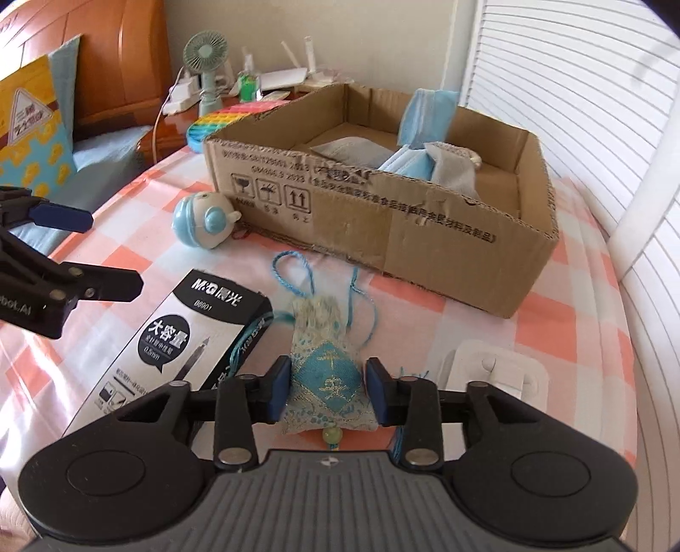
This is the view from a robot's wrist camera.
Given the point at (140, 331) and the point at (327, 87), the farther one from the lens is the point at (327, 87).
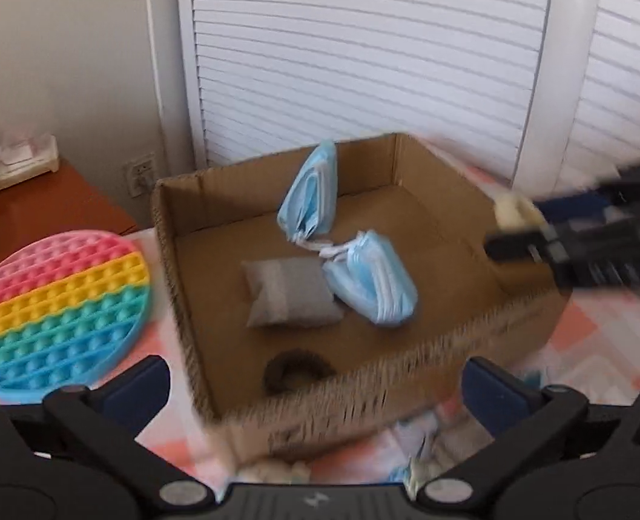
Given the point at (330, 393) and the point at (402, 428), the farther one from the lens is the point at (402, 428).
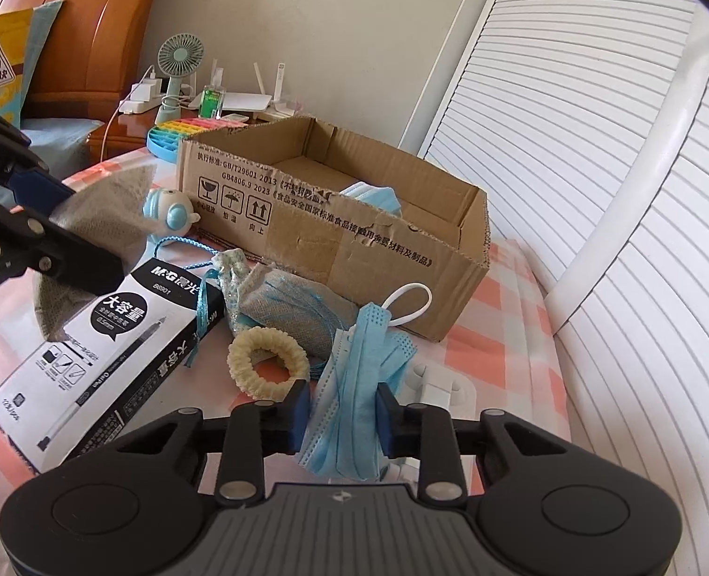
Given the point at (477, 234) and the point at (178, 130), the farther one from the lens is the point at (178, 130).
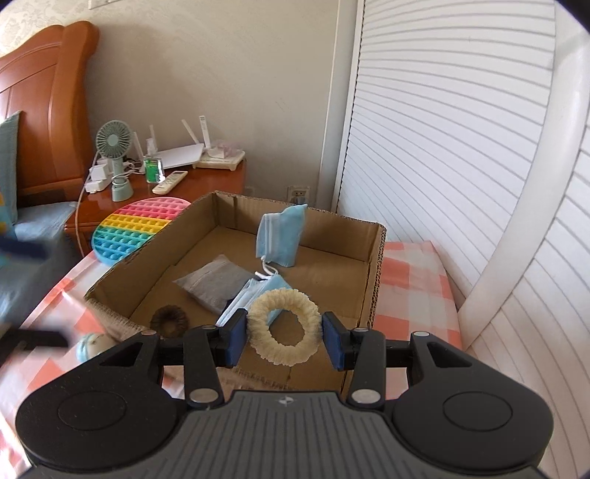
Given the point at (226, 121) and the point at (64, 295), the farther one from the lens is the point at (226, 121).
